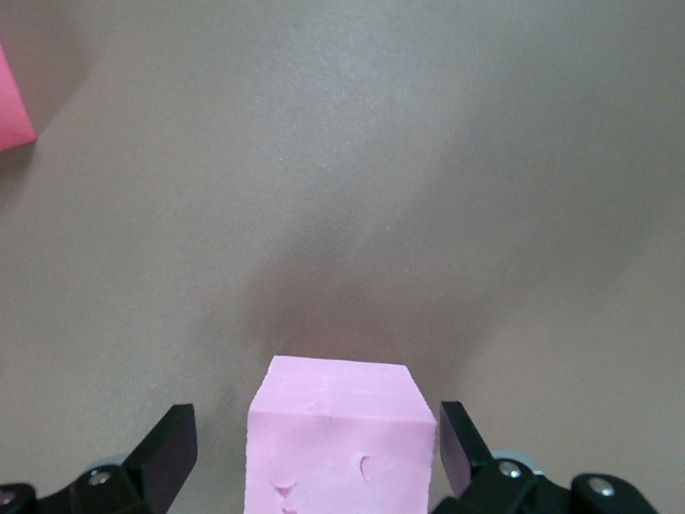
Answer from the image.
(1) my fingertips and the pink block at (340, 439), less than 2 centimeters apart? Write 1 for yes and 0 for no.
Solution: 0
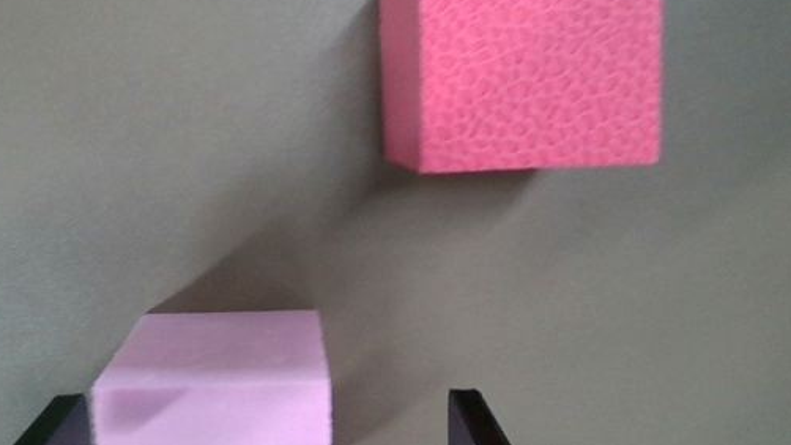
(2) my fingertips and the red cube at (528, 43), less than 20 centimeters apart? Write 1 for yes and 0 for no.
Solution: 1
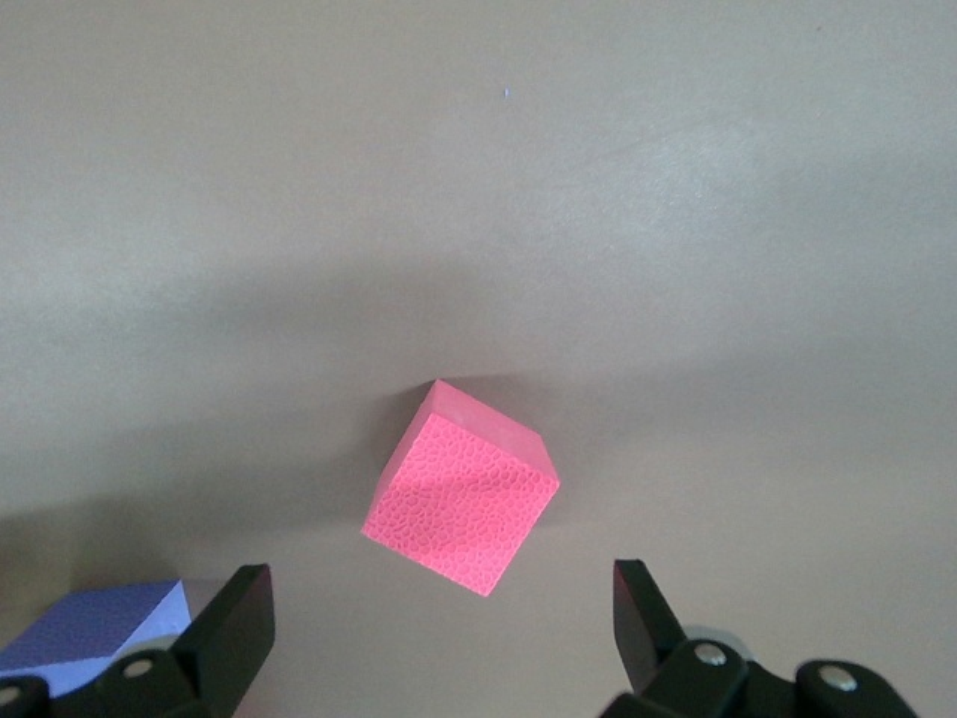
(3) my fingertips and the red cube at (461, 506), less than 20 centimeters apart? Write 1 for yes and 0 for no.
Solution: 1
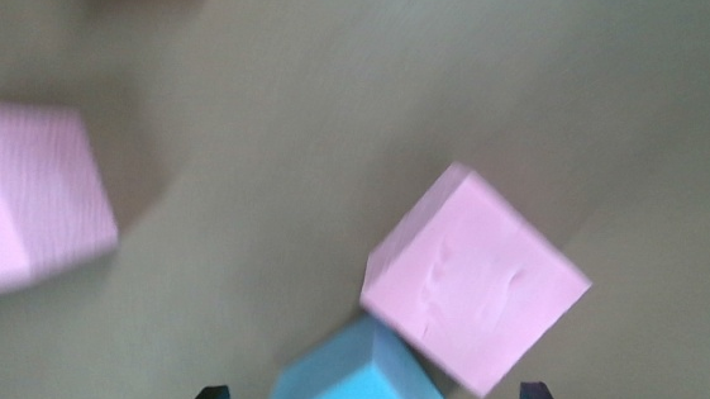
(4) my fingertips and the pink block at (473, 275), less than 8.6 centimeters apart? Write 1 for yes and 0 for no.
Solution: 1
